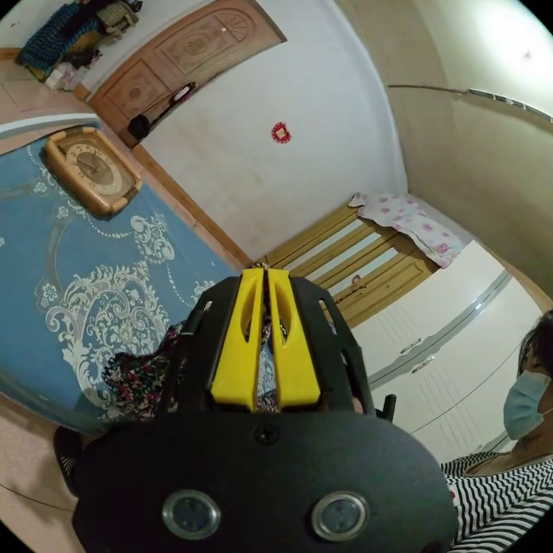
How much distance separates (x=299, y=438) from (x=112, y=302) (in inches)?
28.57

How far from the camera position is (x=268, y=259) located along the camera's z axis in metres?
3.81

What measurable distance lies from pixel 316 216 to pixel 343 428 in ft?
12.67

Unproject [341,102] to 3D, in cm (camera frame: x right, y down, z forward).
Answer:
(101.4, -262.2, 240.3)

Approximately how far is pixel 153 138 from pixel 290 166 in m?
2.10

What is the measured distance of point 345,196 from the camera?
11.542ft

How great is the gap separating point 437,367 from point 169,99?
4406 mm

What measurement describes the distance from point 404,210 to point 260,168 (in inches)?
89.53

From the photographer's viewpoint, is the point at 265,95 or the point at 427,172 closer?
the point at 265,95

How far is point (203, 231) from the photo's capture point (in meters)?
3.10

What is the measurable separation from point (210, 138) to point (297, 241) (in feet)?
7.29

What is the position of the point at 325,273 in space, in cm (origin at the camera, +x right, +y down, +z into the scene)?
(71.8, -5.0, 302.4)

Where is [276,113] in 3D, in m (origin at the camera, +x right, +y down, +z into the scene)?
(0.029, -2.283, 2.393)

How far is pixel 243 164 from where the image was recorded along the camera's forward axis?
2807 millimetres

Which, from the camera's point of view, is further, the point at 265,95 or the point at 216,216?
the point at 216,216

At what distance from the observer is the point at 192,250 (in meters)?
1.19

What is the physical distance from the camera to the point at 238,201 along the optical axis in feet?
10.38

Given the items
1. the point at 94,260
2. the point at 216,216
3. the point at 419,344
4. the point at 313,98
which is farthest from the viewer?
the point at 216,216

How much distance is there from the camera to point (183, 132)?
2.28 m

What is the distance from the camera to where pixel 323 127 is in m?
2.65

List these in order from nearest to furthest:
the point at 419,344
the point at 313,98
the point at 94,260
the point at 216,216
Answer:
the point at 94,260 → the point at 419,344 → the point at 313,98 → the point at 216,216

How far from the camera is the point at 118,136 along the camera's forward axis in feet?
6.54
